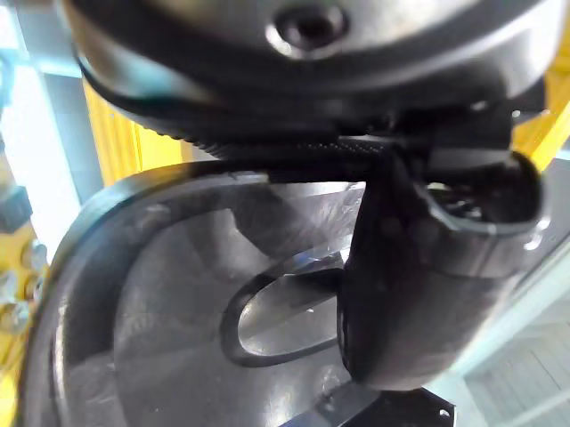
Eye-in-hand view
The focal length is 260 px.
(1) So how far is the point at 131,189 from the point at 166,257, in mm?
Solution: 22 mm.
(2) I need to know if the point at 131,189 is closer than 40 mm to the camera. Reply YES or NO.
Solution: NO.
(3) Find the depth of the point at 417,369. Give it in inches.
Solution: 2.9 in.
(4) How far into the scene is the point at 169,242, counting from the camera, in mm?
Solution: 77 mm.
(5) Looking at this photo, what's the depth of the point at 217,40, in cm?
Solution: 4.2 cm.
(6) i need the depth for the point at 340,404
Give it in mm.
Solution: 167 mm.
